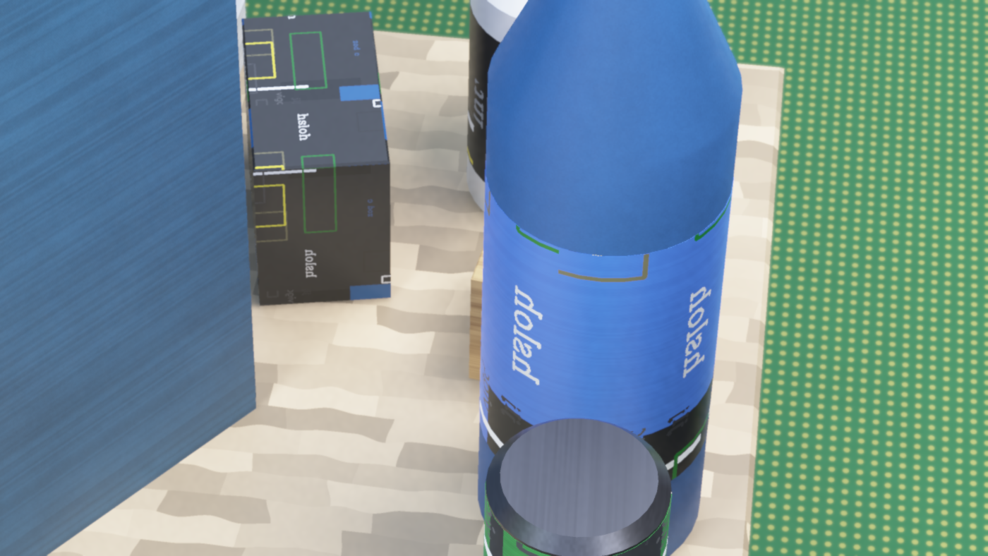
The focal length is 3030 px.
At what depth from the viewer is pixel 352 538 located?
40.05 inches

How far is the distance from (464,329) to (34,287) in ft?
0.677

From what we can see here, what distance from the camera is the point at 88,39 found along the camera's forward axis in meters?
0.887

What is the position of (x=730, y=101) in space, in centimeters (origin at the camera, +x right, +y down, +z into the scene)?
(6.9, -5.2, 89.0)

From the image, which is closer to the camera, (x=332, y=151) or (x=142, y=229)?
(x=142, y=229)

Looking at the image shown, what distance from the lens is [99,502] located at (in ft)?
3.334

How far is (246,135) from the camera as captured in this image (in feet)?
3.805

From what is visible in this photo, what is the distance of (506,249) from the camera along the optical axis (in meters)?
0.922

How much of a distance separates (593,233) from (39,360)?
185 mm

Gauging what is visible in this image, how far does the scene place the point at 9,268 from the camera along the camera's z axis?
0.915 metres

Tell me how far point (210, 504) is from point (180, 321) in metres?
0.070

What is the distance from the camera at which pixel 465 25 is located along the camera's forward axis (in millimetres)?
2211

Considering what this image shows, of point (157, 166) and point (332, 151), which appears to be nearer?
point (157, 166)

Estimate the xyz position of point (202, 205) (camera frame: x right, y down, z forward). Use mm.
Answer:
(-93, -23, 972)

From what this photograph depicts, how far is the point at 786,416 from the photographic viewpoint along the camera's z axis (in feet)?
6.367

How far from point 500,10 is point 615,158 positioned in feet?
0.640

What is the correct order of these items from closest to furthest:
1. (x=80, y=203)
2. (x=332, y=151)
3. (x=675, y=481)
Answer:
(x=80, y=203)
(x=675, y=481)
(x=332, y=151)

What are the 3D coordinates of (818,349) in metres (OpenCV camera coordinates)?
(0.212, 0.047, 1.984)

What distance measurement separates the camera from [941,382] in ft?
6.446

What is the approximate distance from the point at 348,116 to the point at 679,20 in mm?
227

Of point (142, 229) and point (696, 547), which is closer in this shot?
point (142, 229)

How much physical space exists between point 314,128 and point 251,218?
3.01 inches

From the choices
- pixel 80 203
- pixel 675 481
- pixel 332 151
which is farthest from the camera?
pixel 332 151
